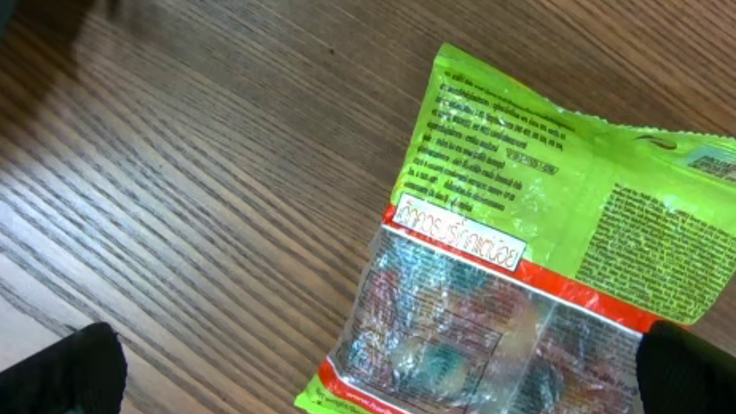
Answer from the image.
Find the depth of the packet.
The camera is 18.7 cm from the packet.
Do we move right or left to line up with the packet?
Looks like right.
